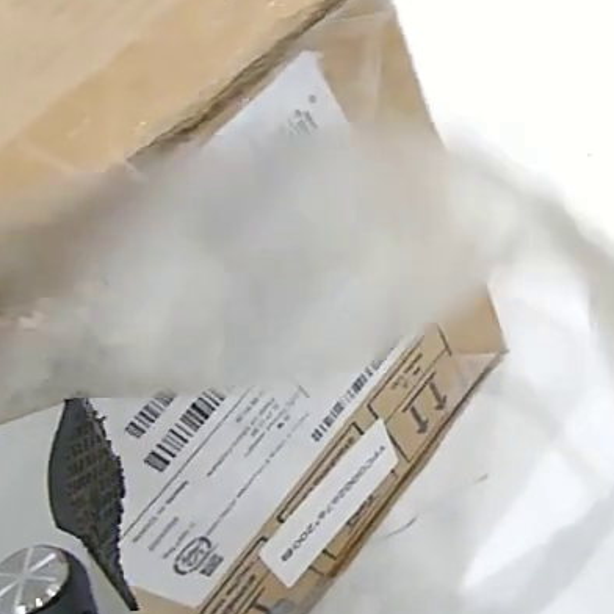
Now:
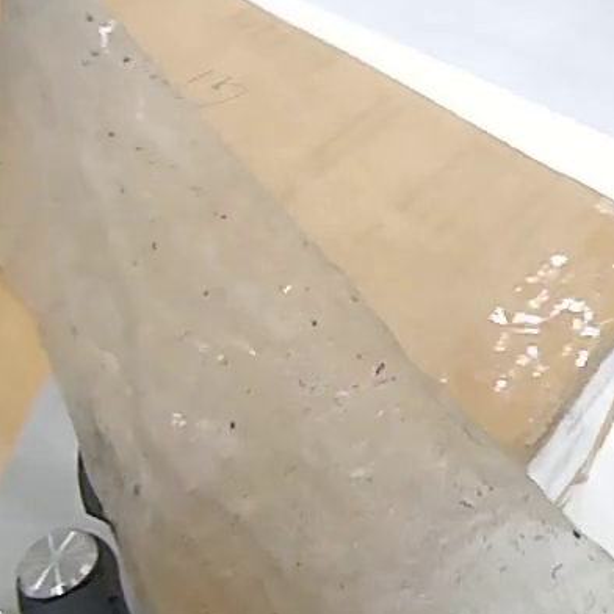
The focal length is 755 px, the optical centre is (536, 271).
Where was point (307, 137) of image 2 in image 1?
out of view
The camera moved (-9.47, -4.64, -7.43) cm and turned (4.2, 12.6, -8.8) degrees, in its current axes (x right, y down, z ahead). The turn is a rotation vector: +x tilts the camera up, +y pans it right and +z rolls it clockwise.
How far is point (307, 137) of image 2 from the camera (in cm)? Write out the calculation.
Same point in image 1: out of view, so can't triangulate
Depth by eye ~ 22.2 cm
